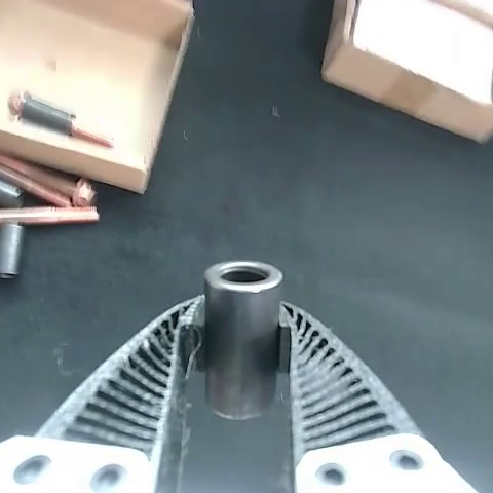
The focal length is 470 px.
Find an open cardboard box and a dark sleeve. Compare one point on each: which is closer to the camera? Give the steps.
Open cardboard box: at (146, 113), depth ≈ 38.3 cm
Dark sleeve: at (242, 343), depth ≈ 11.7 cm
Depths: 11.7 < 38.3
Closer to the camera: dark sleeve
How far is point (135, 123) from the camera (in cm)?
37.7
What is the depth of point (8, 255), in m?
0.31
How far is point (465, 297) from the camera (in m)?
0.42
